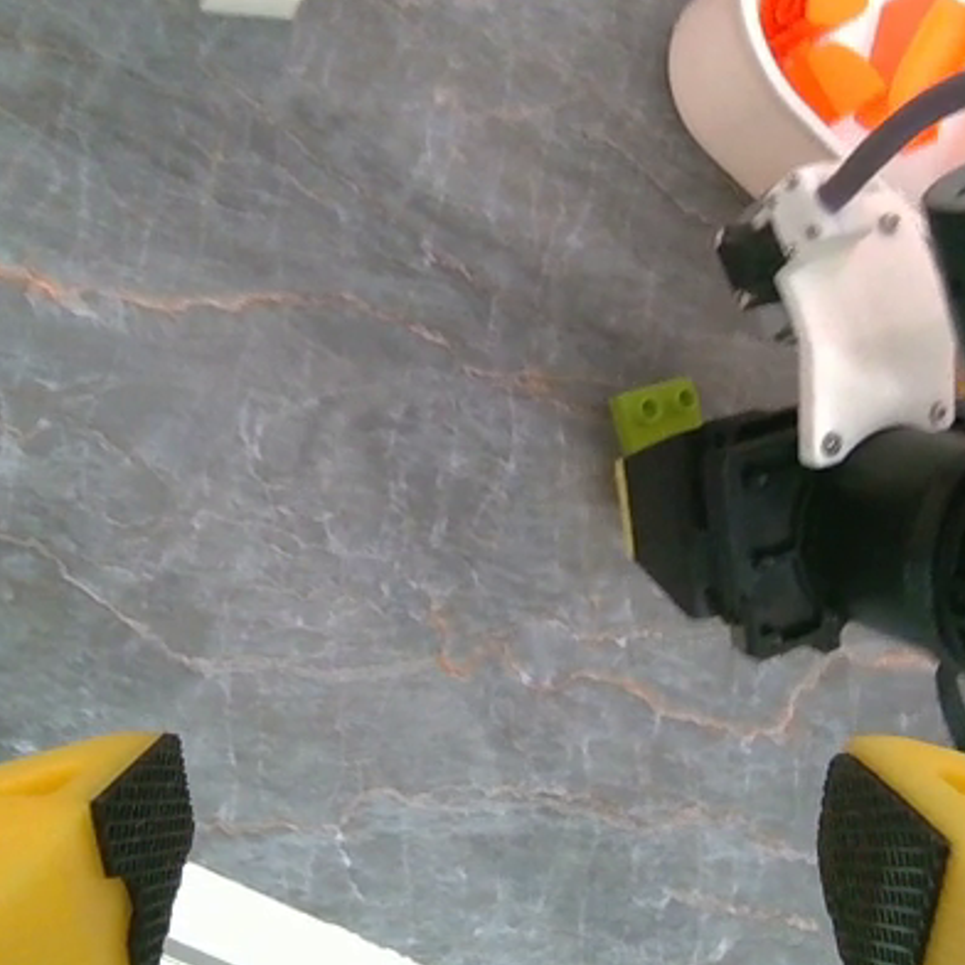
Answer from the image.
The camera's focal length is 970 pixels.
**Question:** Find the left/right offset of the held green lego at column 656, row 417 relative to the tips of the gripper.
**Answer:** right: 5.3 cm

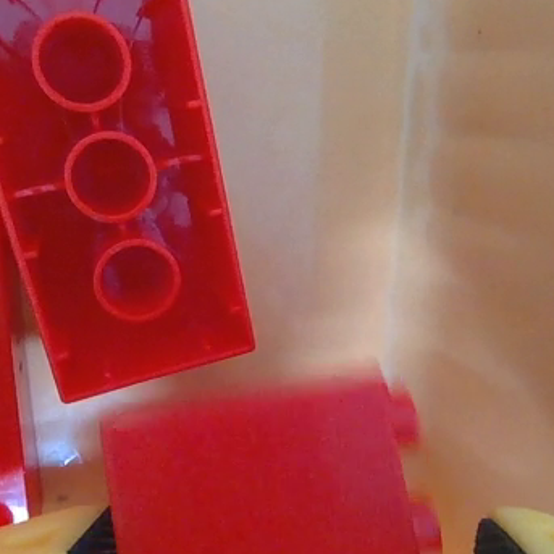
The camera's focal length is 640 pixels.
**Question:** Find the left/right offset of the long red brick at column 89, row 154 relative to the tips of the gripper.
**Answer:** left: 3.0 cm

